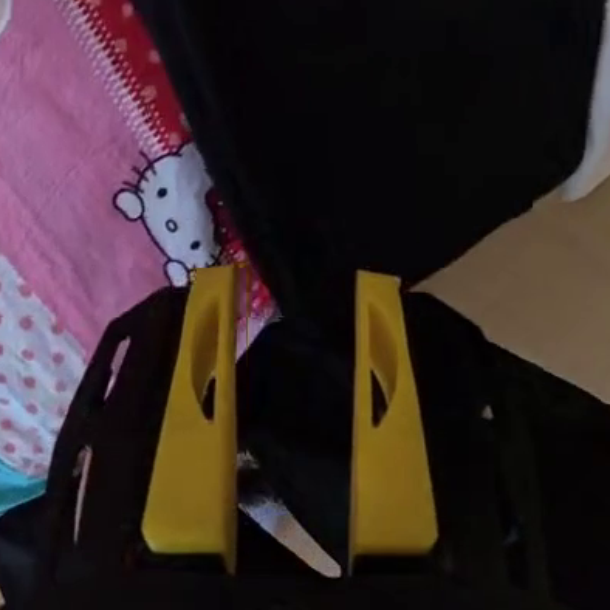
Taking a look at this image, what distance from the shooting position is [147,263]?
27.2cm

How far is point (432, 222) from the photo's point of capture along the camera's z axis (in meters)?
0.315

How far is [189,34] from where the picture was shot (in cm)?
18.0

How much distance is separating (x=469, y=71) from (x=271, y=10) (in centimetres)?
15.1

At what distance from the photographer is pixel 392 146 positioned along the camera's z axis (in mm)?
263

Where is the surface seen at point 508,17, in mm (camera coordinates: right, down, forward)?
(148, -205, 251)

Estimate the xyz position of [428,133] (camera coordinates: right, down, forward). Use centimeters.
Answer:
(8.3, -11.4, 27.1)

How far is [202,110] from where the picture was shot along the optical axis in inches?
8.24

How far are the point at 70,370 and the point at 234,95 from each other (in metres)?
0.215

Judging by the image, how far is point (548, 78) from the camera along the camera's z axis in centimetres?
29.9

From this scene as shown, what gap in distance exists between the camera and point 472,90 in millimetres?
269

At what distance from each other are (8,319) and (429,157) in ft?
0.998

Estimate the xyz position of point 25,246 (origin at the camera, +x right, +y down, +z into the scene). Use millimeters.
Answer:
(-170, -34, 230)

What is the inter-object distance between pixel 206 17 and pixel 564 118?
32.9 centimetres

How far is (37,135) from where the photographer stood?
0.666 feet

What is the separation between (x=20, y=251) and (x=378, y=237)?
9.22 inches

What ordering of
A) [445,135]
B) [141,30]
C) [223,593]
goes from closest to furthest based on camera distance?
[223,593] → [141,30] → [445,135]

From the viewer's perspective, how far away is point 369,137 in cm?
25.2

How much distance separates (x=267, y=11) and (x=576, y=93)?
1.005ft

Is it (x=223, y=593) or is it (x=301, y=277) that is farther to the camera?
(x=301, y=277)

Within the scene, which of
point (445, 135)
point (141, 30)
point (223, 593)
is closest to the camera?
point (223, 593)

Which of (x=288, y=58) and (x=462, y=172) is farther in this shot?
(x=462, y=172)

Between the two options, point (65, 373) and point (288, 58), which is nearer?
point (288, 58)
